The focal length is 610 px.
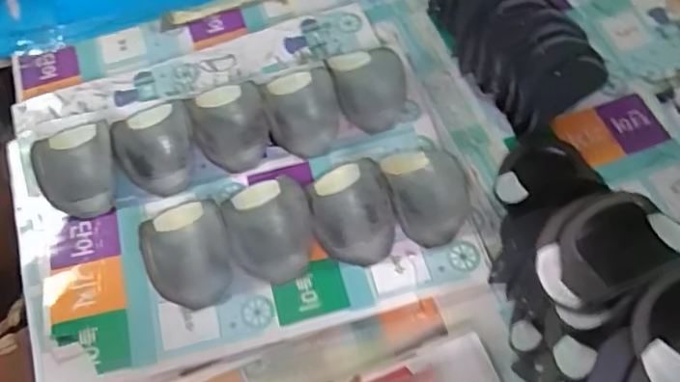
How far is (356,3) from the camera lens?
99.4 centimetres

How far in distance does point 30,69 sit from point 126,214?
32.1 cm

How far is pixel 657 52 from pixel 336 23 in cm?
49.7

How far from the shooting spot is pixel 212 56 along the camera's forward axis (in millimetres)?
932

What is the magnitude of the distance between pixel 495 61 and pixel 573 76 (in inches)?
4.05

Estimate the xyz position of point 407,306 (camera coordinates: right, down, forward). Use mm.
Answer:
(81, 138, 734)

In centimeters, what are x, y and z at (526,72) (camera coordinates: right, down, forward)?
(24.3, -15.4, 79.5)

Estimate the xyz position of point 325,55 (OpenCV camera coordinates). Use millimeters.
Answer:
(-21, -206, 929)

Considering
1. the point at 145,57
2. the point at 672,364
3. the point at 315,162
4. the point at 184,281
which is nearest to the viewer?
the point at 672,364

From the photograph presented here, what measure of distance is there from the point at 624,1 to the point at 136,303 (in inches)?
35.15

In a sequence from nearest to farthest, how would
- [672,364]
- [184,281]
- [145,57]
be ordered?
1. [672,364]
2. [184,281]
3. [145,57]

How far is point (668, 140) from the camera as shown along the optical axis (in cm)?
85.2

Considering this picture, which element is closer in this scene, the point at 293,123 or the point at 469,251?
the point at 469,251

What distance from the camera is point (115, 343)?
0.72 metres

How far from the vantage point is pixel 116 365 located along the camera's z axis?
2.336 feet

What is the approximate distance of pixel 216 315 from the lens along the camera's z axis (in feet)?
2.40

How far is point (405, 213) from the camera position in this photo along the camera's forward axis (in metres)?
0.78

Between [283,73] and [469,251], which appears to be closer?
[469,251]

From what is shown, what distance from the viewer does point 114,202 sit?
80.5 cm

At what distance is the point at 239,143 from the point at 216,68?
0.474 feet

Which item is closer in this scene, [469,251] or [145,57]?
[469,251]

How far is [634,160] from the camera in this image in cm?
83.8

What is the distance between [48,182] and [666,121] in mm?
858
